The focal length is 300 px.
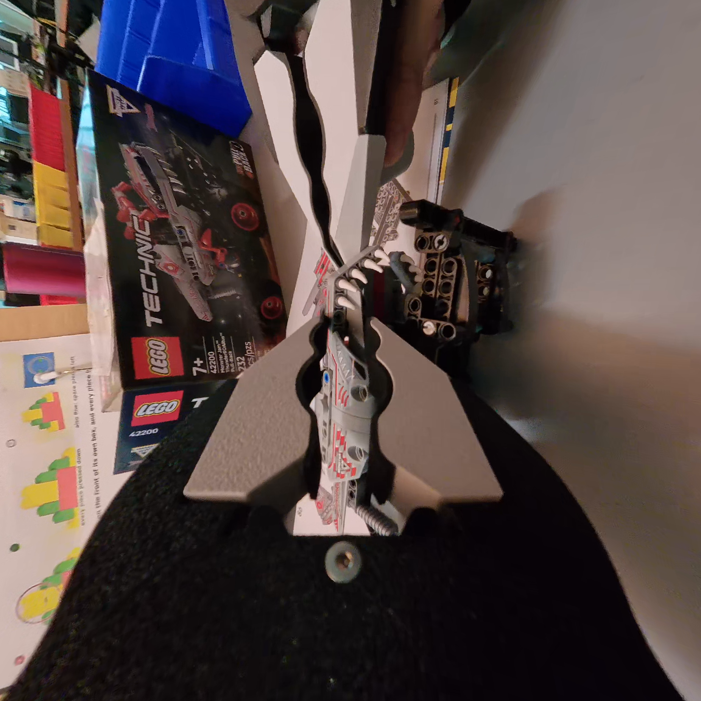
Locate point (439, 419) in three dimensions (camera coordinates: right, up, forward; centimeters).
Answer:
(2.4, -1.9, 8.2)

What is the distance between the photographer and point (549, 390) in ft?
0.497

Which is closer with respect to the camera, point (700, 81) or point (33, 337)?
point (700, 81)

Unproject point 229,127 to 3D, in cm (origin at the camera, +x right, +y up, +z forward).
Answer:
(-13.6, 25.2, 34.5)

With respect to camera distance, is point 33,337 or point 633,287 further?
point 33,337

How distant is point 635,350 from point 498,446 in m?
0.102

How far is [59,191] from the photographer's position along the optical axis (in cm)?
141.9

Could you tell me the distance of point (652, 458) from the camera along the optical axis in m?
0.127

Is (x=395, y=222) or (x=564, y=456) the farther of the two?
(x=395, y=222)

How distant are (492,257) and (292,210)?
214 mm

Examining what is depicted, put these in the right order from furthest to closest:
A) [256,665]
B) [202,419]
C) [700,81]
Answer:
1. [700,81]
2. [202,419]
3. [256,665]

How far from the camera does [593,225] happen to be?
13.8 centimetres

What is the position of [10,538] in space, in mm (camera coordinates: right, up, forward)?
(-286, -159, 252)

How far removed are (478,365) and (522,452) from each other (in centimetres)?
10.8

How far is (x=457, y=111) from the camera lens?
0.587 feet

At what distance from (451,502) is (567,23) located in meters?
0.213

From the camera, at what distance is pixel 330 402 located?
0.159m

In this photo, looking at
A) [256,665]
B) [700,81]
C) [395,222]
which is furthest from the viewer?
[395,222]

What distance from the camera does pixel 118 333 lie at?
0.200 meters

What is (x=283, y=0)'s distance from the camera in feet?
0.389

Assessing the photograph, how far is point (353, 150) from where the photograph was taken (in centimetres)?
12.1

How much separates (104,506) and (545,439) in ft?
1.170

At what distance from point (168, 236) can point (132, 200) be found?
3.4 cm
